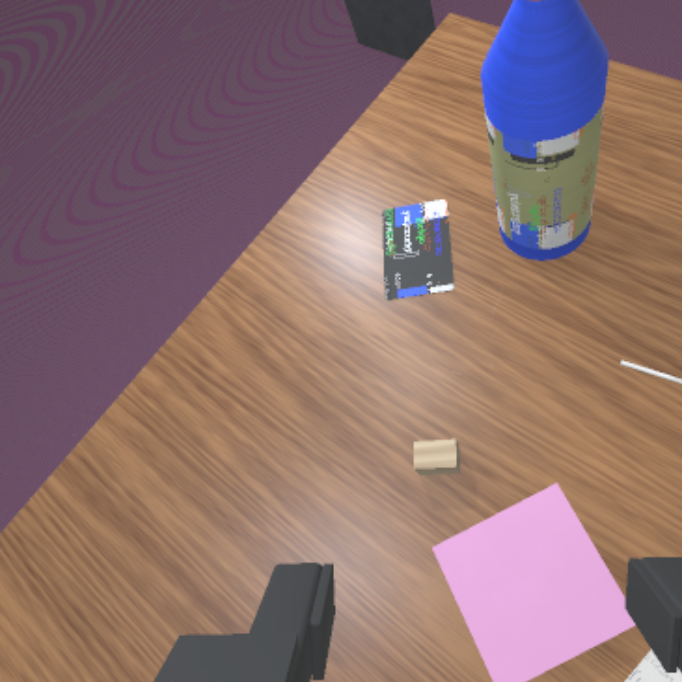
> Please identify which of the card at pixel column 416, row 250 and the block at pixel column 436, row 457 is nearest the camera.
the block
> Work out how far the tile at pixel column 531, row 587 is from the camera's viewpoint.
31.3 centimetres
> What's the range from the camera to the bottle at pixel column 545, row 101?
29.0 centimetres
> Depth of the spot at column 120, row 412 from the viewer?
47.5 centimetres
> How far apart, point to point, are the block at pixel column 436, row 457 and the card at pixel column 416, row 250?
17.3 centimetres
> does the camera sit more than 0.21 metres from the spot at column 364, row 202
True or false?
true
